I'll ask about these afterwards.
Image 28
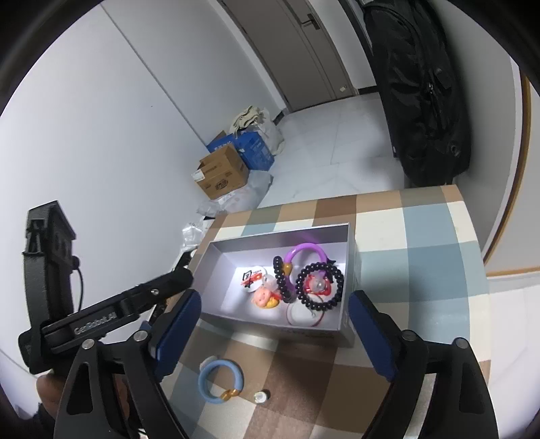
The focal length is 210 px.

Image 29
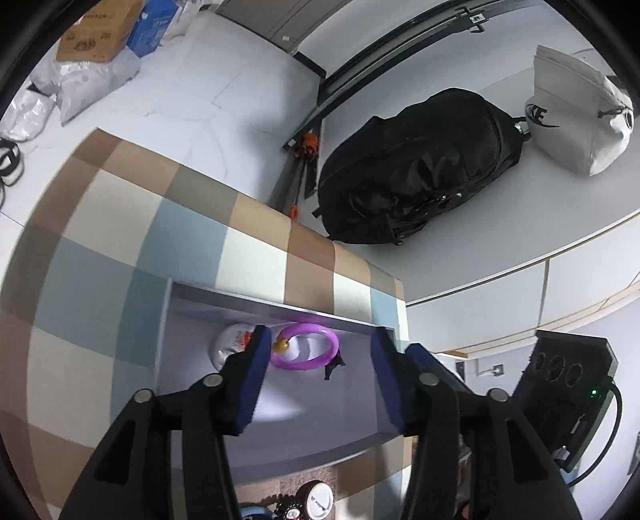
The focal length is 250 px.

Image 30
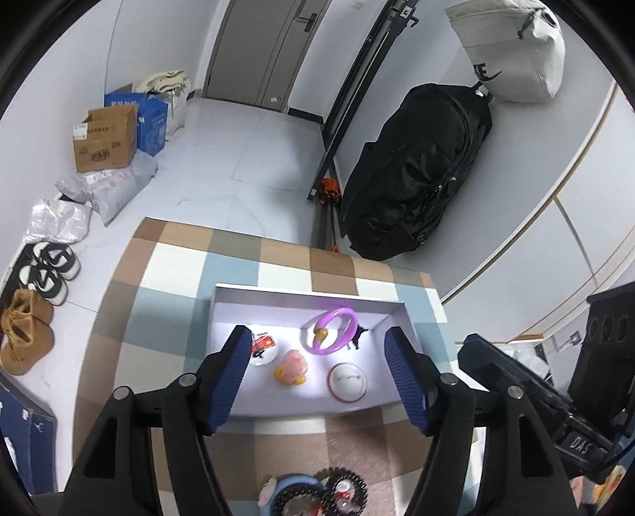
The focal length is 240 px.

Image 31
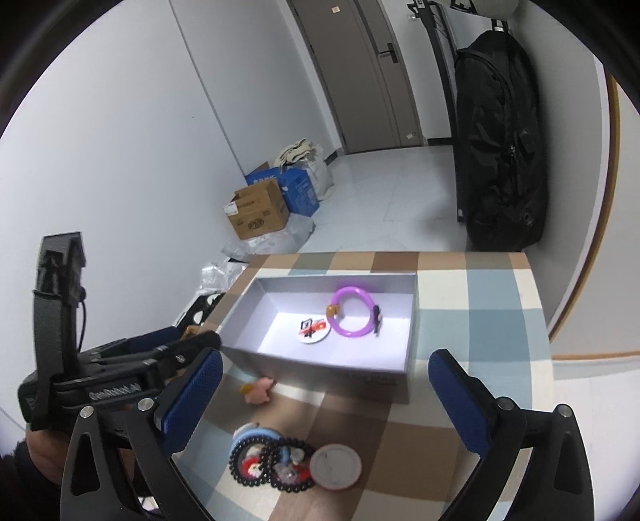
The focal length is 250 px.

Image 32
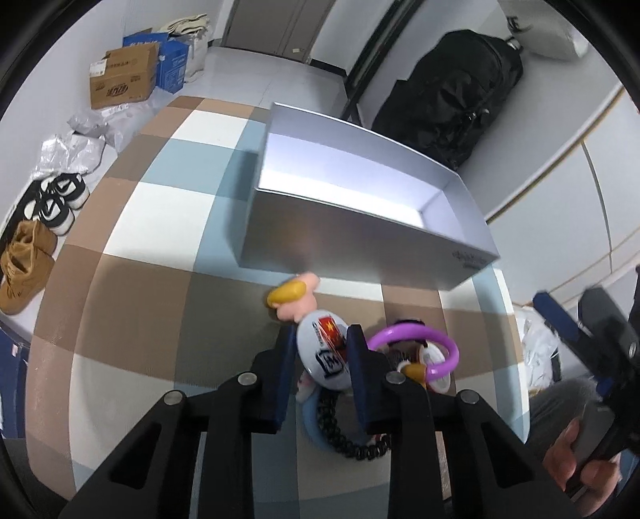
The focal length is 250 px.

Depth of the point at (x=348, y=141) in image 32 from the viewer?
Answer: 17.0 cm
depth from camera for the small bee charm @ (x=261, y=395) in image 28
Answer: 15.3 cm
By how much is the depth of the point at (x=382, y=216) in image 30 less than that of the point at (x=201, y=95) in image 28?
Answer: 72.5 cm
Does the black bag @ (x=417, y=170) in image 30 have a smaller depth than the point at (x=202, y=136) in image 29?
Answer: yes
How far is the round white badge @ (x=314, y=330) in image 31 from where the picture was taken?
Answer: 26.7 cm
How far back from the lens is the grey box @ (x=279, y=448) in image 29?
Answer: 15.0 cm
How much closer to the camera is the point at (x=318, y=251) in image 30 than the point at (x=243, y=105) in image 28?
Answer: 131.0 cm
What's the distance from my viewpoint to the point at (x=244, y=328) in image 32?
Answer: 12.6 cm
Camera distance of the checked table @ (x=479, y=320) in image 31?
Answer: 21.2 cm
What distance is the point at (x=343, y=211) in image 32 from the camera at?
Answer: 10.6 cm
